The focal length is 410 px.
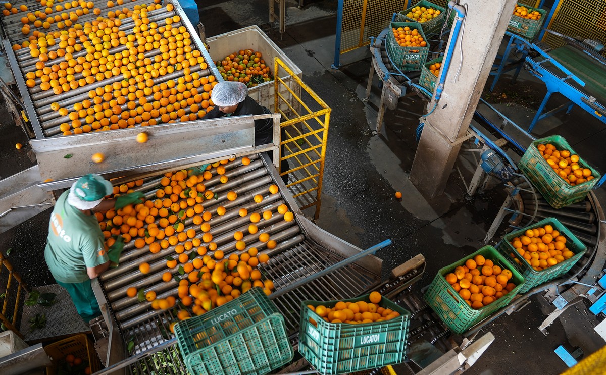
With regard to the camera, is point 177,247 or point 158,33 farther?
point 158,33

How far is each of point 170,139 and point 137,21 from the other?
2.87 metres

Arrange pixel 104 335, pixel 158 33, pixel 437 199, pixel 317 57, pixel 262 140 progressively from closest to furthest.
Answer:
pixel 104 335 → pixel 262 140 → pixel 158 33 → pixel 437 199 → pixel 317 57

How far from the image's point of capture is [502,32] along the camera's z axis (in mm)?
5328

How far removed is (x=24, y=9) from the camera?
234 inches

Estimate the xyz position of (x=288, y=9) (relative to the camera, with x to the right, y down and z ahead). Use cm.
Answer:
(-44, -527, 1204)

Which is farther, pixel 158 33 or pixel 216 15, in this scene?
pixel 216 15

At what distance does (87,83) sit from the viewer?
5.30 m

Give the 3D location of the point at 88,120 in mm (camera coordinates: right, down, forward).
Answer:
(-2611, -810, 4930)

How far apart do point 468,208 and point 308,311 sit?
5082mm

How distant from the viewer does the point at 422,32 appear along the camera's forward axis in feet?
25.2

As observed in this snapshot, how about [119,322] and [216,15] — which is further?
[216,15]

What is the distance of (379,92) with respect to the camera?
942cm

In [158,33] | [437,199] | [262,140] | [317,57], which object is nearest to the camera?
[262,140]

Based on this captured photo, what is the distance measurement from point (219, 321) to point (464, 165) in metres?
6.39

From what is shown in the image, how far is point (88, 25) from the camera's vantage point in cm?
577

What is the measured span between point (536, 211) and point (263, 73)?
540 cm

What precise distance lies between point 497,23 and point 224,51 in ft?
17.5

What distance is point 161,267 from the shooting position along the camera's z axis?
4215 millimetres

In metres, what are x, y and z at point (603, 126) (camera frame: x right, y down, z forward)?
(6.55, -1.33, 8.85)

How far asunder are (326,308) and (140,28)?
4.89 metres

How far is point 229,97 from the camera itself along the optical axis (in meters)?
4.66

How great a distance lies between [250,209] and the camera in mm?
4688
